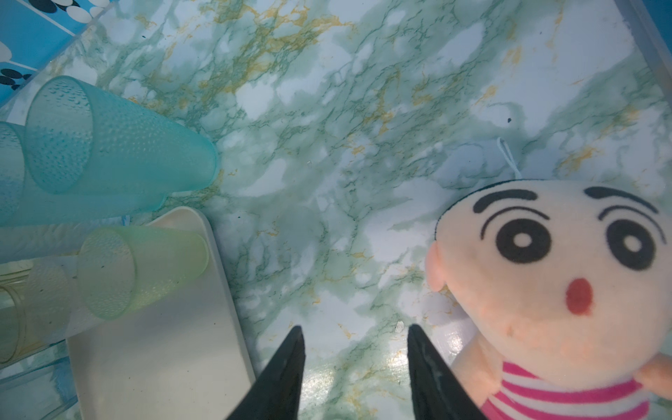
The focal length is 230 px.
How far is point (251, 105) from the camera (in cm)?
26.1
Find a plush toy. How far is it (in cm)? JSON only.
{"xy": [549, 257], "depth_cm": 10.9}
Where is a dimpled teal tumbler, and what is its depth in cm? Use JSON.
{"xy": [101, 146], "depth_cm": 16.3}
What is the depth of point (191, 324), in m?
0.273
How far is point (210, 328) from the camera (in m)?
0.266
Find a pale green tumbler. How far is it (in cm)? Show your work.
Location: (136, 263)
Endpoints: (126, 226), (156, 300)
Apparent span = √((156 - 126)² + (300 - 226)²) = 80 px
Physical span ≈ 6.6 cm
Depth = focal length × physical span / apparent span = 230 × 6.6 / 80 = 19.0 cm
